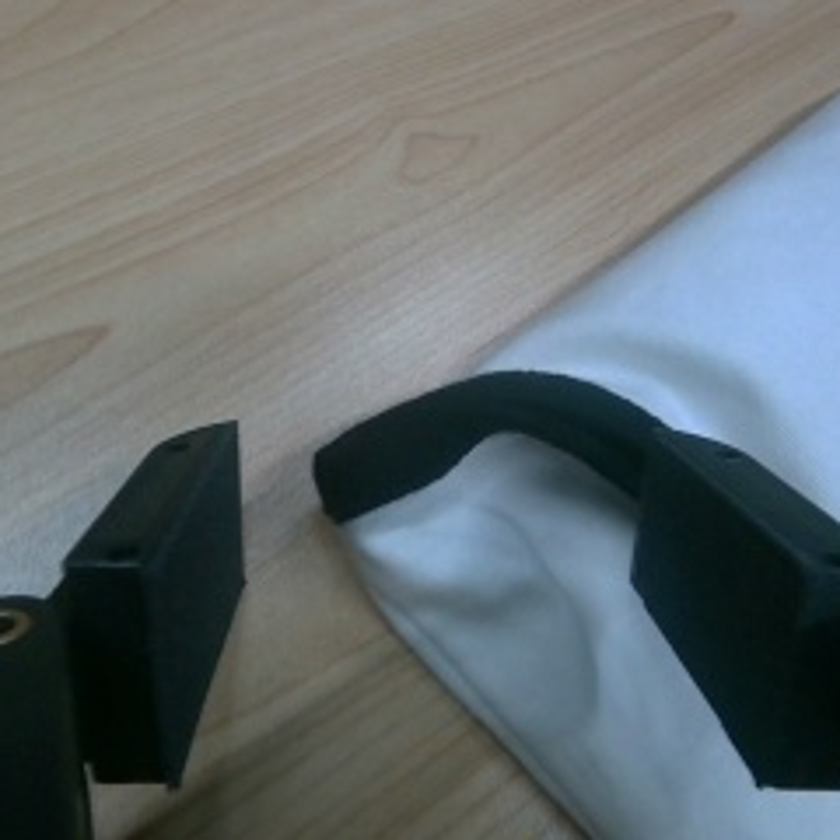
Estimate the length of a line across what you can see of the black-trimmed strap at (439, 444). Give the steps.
Real span ≈ 4.2 cm
Endpoints: (317, 455), (659, 426)
Span in the image = √((659 − 317)² + (455 − 426)²) = 343 px
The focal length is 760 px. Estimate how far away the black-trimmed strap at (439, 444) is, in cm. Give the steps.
Depth = focal length × real span / span in the image = 760 × 4.2 / 343 = 9.3 cm
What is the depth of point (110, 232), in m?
0.129
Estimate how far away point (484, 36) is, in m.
0.170
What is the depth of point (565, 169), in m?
0.155
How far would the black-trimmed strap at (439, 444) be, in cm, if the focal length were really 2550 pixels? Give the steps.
Depth = focal length × real span / span in the image = 2550 × 4.2 / 343 = 31.2 cm
